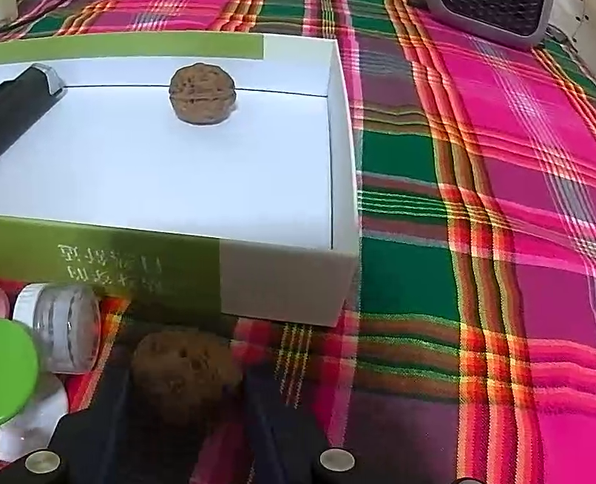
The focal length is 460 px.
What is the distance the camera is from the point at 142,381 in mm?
105

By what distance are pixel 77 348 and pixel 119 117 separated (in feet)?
0.471

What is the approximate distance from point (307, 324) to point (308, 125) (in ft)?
0.373

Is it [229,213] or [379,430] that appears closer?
[379,430]

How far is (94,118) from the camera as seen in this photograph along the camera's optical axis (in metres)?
0.214

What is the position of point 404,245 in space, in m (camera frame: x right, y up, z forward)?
(0.041, -0.001, 0.173)

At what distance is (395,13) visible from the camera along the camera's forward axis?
0.370 metres

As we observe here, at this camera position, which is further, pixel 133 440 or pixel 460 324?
pixel 460 324

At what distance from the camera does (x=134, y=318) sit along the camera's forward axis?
0.138 meters

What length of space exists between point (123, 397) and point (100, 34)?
0.202 metres

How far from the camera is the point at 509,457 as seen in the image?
120 millimetres

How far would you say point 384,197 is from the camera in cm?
19.1

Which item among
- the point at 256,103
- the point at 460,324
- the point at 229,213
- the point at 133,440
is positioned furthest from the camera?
the point at 256,103

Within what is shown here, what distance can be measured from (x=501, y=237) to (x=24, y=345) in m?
0.181

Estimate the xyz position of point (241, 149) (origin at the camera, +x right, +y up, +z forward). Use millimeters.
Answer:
(-25, 42, 203)

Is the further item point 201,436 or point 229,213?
point 229,213

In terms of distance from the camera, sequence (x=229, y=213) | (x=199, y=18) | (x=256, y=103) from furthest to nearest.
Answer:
(x=199, y=18) > (x=256, y=103) > (x=229, y=213)

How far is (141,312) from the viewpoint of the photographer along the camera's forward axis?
140mm

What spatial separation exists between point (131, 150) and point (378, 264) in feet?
0.397

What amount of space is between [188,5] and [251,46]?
0.173 meters

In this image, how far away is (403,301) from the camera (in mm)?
156

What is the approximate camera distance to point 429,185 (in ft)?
0.657

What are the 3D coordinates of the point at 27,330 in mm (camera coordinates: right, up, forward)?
(-69, -23, 102)
